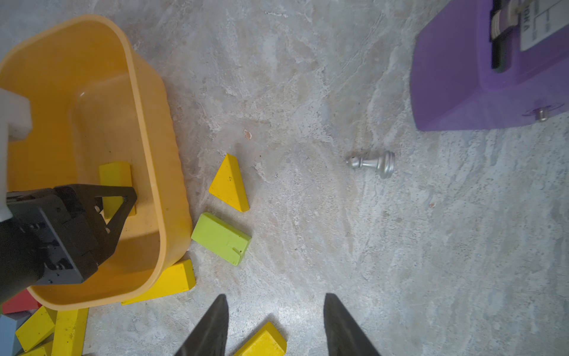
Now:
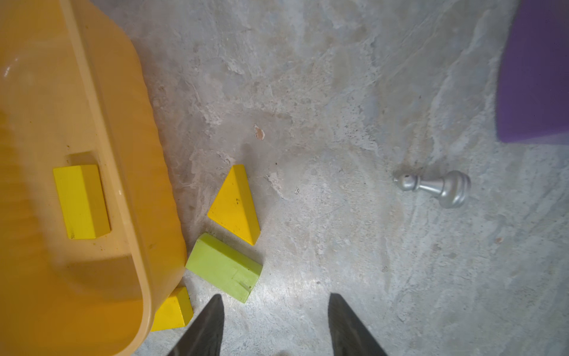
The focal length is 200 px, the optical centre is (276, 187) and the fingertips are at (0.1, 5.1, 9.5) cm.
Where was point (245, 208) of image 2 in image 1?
[236, 185]
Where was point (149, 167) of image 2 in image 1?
[169, 158]
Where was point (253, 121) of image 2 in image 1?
[243, 127]
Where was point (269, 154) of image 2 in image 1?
[255, 149]
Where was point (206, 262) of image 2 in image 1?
[207, 232]
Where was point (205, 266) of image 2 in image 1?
[206, 236]
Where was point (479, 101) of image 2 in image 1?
[400, 104]
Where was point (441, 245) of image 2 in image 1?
[389, 211]
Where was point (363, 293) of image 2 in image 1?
[332, 256]
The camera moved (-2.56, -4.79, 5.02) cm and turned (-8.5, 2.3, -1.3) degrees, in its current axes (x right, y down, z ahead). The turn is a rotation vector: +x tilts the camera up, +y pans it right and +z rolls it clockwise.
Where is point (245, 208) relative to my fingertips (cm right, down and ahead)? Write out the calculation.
Match in image 1: (236, 185)
Lens distortion: small
With the camera's turn undone = (236, 185) rotated by (8.5, -2.3, 1.3) degrees = (227, 154)
Disparity in y = 154 - 208 = -54 px
Pixels from centre = 154 - 187 = -33 px
Depth = (focal length * move down - pixels from centre * move ahead) / disparity = (200 * (-4.79) - (-33) * 5.02) / (-54) = (-958 - (-165.66)) / (-54) = -792.34 / (-54) = 14.7 cm
Right of the camera = (x - centre x) * depth / focal length = (245 - 276) * 14.7 / 200 = -2.3 cm
Down from the camera = (y - centre y) * depth / focal length = (208 - 187) * 14.7 / 200 = 1.5 cm
Offset = (right, down, depth) - fingertips = (-2.3, 1.5, 14.7) - (0.1, 5.1, 9.5) = (-2.4, -3.6, 5.2) cm
Between the fingers? no
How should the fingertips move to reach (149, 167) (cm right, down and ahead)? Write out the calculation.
Match in image 1: (169, 158)
Lens distortion: small
With the camera's turn undone = (169, 158) rotated by (8.5, -2.3, 1.3) degrees = (156, 123)
Disparity in y = 123 - 167 = -44 px
Pixels from centre = 123 - 187 = -64 px
Depth = (focal length * move down - pixels from centre * move ahead) / disparity = (200 * (-4.79) - (-64) * 5.02) / (-44) = (-958 - (-321.28)) / (-44) = -636.72 / (-44) = 14.5 cm
Right of the camera = (x - centre x) * depth / focal length = (149 - 276) * 14.5 / 200 = -9.2 cm
Down from the camera = (y - centre y) * depth / focal length = (167 - 187) * 14.5 / 200 = -1.4 cm
Offset = (right, down, depth) - fingertips = (-9.2, -1.4, 14.5) - (0.1, 5.1, 9.5) = (-9.3, -6.5, 5.0) cm
Between the fingers? no
